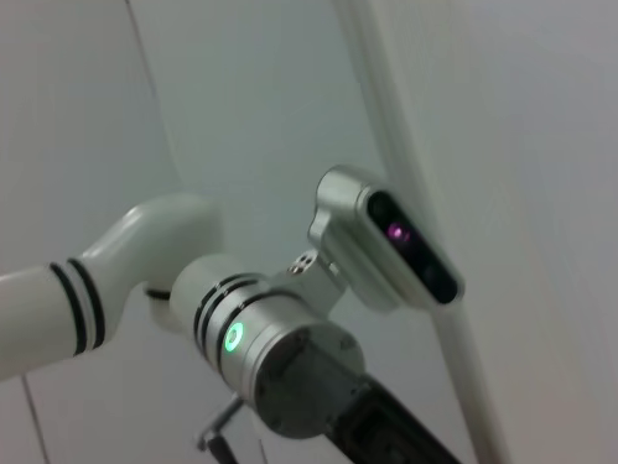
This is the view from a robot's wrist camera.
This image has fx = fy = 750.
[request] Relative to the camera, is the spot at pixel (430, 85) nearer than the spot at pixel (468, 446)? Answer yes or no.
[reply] yes
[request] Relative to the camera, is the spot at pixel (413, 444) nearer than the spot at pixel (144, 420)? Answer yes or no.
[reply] yes
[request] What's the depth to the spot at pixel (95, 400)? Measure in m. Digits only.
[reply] 1.36
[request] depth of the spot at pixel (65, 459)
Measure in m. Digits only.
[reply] 1.35
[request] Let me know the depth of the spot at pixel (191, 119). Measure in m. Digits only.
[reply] 1.31
